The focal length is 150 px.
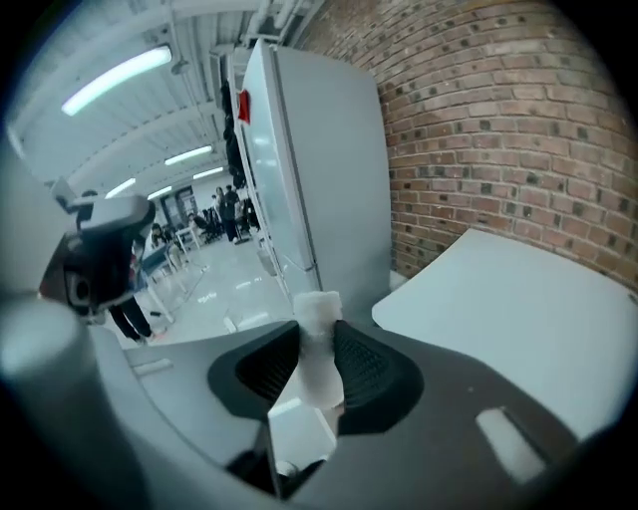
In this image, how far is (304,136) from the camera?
0.424 m

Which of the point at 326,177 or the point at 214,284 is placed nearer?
the point at 326,177

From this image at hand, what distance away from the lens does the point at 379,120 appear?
0.561 metres

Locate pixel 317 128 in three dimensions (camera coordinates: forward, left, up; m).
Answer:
(0.436, 0.005, 0.410)

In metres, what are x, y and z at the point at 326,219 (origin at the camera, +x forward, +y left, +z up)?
(0.552, -0.028, 0.109)

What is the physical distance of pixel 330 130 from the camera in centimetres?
46.3

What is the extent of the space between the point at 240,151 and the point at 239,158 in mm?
48

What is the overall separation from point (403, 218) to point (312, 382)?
2.848 ft

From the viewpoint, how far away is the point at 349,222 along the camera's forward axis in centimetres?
61.8

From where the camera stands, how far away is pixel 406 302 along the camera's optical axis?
0.868 ft

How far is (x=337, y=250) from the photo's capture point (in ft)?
2.037

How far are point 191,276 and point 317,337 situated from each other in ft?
11.620

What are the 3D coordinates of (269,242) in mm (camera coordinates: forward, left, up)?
(1013, 339, 45)

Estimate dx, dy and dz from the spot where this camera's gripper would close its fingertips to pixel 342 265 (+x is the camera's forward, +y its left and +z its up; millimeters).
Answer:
(551, -111, -19)

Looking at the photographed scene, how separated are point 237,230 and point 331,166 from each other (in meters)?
4.585

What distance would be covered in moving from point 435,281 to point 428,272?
3.5 centimetres

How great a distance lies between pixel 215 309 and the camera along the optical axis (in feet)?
4.980

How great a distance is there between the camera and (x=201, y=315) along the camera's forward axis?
4.731 ft

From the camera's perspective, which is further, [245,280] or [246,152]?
[245,280]

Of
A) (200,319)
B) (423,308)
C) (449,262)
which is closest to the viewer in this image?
(423,308)

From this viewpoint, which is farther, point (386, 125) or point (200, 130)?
point (200, 130)

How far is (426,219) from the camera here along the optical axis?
25.65 inches

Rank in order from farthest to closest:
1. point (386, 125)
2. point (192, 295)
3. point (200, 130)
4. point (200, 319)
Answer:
point (200, 130), point (192, 295), point (200, 319), point (386, 125)

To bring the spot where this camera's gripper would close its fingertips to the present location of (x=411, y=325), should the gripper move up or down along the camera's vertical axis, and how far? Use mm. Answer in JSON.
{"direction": "down", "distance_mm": 77}

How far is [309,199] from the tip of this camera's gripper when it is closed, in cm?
44.8

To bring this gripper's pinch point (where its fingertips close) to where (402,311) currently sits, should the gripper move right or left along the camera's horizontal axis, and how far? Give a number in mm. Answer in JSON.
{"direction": "right", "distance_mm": 162}

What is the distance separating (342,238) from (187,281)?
10.476 feet
